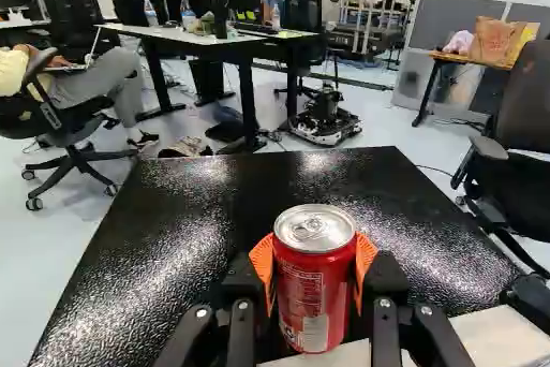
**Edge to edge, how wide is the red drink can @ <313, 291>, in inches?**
1.9 inches

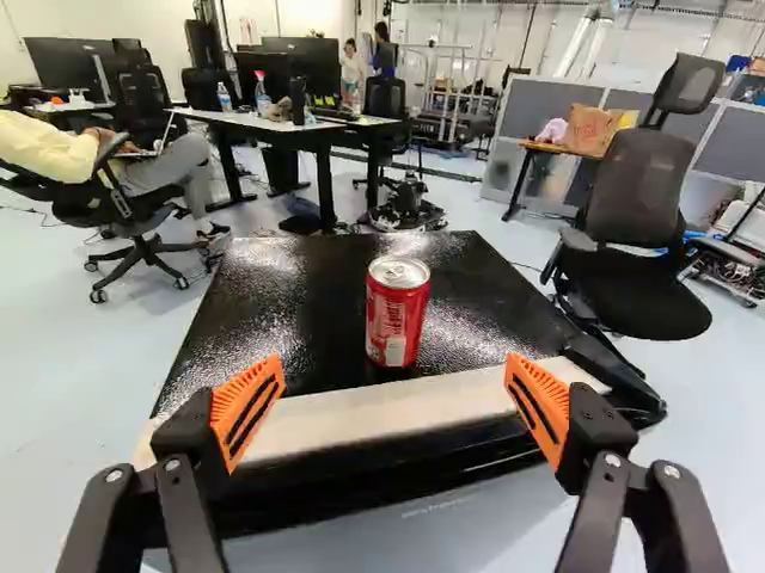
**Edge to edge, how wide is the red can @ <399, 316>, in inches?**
2.2 inches

